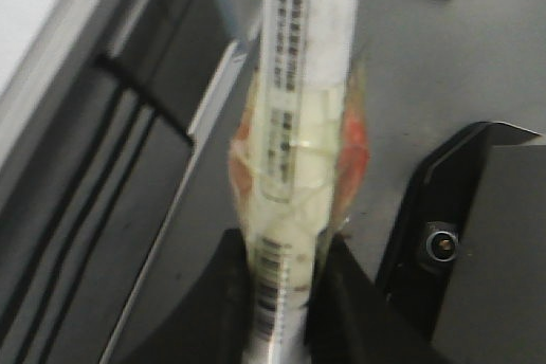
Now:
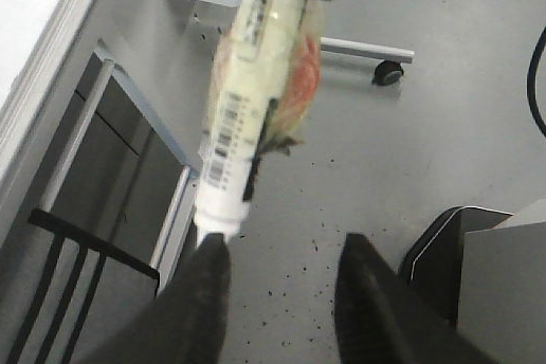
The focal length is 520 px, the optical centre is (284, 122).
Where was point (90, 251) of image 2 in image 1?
[144, 108]
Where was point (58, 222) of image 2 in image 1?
[123, 72]
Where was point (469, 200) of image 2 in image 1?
[498, 115]
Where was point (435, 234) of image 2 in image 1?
[459, 145]
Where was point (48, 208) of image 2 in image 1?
[113, 56]
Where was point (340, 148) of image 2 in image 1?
[377, 46]
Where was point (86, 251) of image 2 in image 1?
[141, 107]
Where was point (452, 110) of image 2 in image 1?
[501, 24]
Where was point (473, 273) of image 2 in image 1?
[493, 187]
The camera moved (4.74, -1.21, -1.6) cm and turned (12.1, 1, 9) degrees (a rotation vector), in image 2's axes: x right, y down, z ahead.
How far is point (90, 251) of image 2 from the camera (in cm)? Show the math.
Match in image 1: (144, 108)
Lens distortion: small
With the camera's turn undone = (144, 108) rotated by (-12.1, -1, -9) degrees = (139, 242)
Disparity in x = 139 - 90 = 49 px
Pixels from centre = 139 - 284 = -145 px
Depth = (focal length · move right - pixels from centre · move ahead) / disparity = (520 · 4.74 - (-145) · (-1.6)) / 49 = (2464.8 - 232) / 49 = 2232.8 / 49 = 45.6 cm
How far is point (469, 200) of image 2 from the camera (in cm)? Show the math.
Match in image 1: (498, 115)
Lens distortion: small
With the camera's turn undone = (498, 115) rotated by (-12.1, -1, -9) degrees = (495, 192)
Disparity in x = 495 - 469 = 26 px
Pixels from centre = 495 - 284 = 211 px
Depth = (focal length · move right - pixels from centre · move ahead) / disparity = (520 · 4.74 - 211 · (-1.6)) / 26 = (2464.8 - (-337.6)) / 26 = 2802.4 / 26 = 107.8 cm
